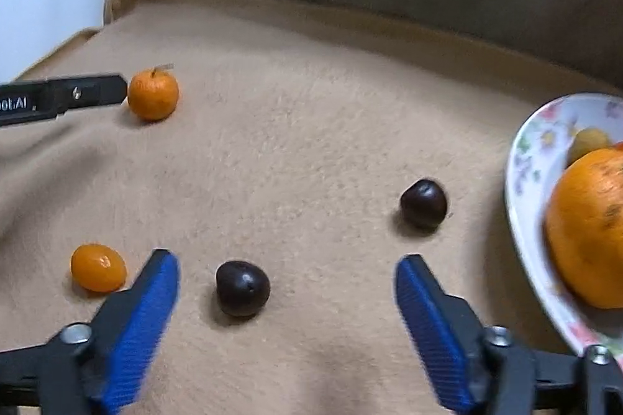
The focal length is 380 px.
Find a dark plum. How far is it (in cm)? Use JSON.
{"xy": [241, 288], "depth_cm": 14.9}
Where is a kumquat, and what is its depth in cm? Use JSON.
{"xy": [99, 266], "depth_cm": 16.3}
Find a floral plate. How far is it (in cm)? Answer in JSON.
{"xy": [532, 147], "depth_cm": 16.5}
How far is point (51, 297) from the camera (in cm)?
16.8
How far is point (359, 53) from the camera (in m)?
0.268
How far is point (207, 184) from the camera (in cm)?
21.0
